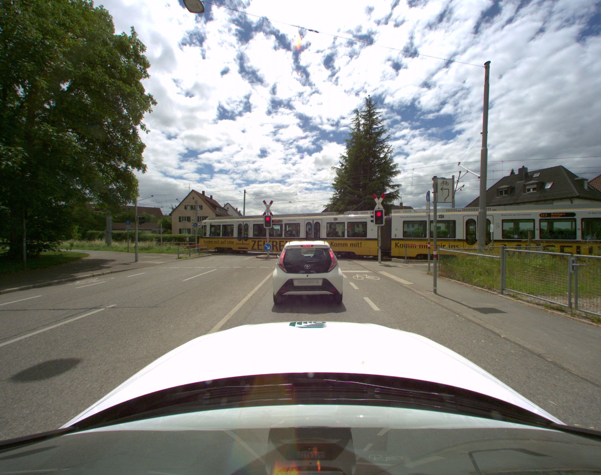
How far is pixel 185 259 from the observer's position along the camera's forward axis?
16778 millimetres

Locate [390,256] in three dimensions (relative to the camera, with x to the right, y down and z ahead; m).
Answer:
(6.44, 1.50, 16.93)

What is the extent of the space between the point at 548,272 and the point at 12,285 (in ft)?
57.0

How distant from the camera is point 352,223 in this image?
19.7 m

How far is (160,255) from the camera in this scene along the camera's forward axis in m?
19.3

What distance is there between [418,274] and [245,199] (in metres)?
36.1

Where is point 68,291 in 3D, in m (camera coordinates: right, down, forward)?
(-7.19, 1.66, 6.84)

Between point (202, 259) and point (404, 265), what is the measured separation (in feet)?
45.7

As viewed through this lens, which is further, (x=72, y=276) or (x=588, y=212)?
(x=588, y=212)

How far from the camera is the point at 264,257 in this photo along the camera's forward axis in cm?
1685

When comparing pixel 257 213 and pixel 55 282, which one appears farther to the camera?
pixel 257 213

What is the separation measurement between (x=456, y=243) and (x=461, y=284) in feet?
30.5

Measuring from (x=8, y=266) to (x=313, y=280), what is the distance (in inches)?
594

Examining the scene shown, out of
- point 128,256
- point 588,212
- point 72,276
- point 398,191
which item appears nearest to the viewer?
point 72,276

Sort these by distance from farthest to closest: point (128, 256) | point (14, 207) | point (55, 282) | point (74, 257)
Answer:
point (128, 256) → point (74, 257) → point (14, 207) → point (55, 282)

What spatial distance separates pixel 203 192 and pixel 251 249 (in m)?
45.5

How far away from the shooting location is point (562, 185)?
27.8 meters

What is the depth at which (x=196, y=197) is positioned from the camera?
53967mm

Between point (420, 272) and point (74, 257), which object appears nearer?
point (420, 272)

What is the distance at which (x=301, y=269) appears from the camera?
16.6 ft

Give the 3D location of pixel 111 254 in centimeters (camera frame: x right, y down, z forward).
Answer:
(-1657, 156, 1926)

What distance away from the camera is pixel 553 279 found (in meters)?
6.86

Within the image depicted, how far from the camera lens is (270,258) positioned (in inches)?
657
